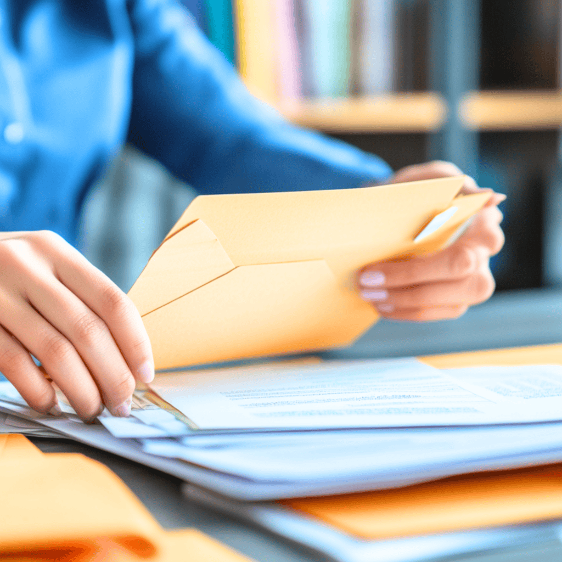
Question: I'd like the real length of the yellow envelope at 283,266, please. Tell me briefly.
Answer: The estimated length of the yellow envelope at 283,266 is 22.0 centimeters.

